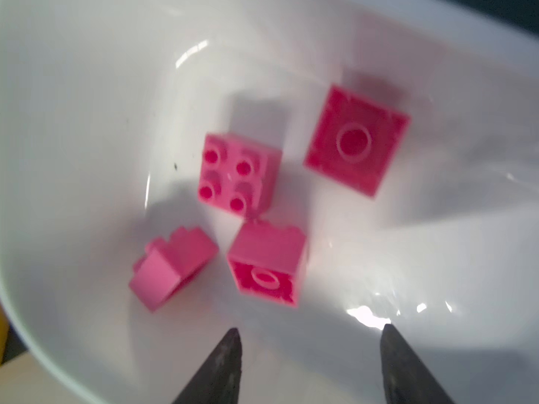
<question>Which side of the image, right or left, is nearer to the white container located at (500, 248)?</question>
<answer>Right</answer>
<question>Which way, right or left, should the robot turn its wrist to bring the white container located at (500, 248) to the middle of the picture?</question>
<answer>Right</answer>
